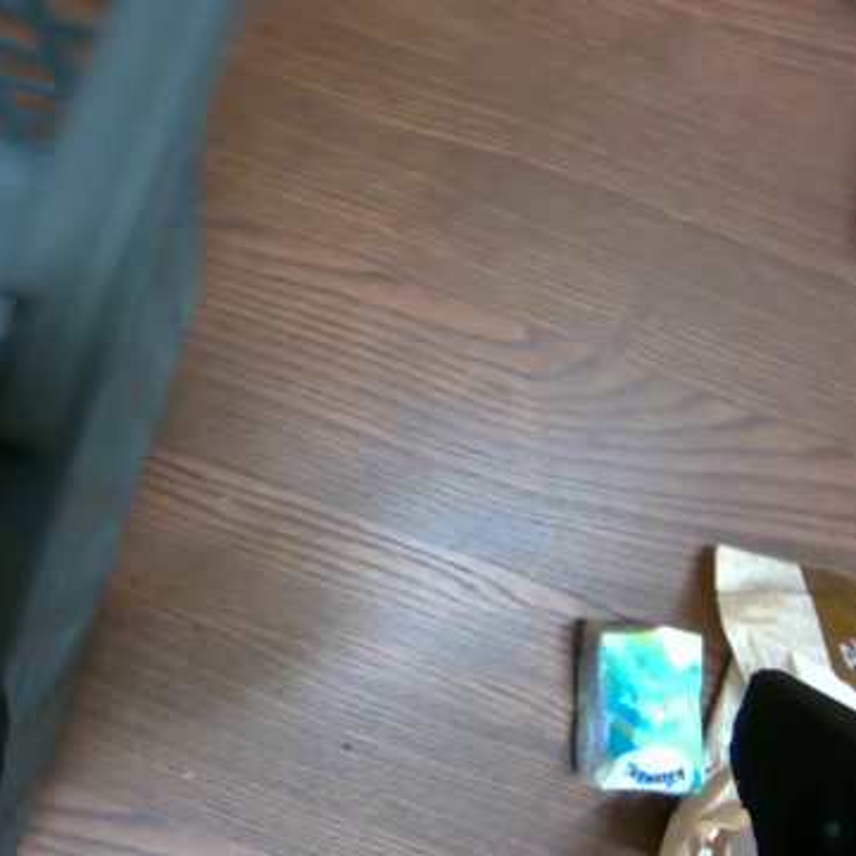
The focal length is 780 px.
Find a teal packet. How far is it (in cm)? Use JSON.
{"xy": [640, 662], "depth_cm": 35.2}
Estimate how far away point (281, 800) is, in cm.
36.0
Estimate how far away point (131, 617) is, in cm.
36.4
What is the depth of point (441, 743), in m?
0.37
